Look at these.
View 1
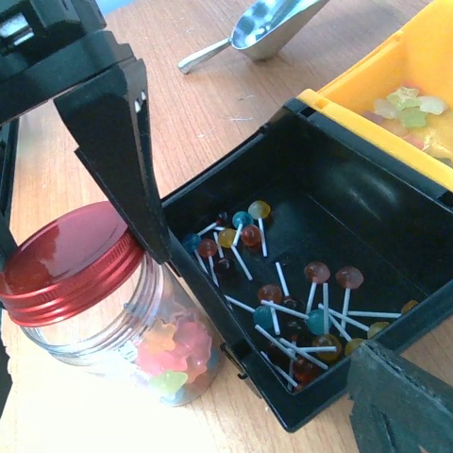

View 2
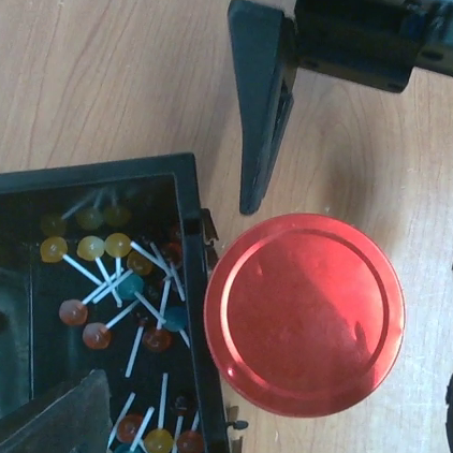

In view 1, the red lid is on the left.
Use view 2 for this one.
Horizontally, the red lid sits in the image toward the right.
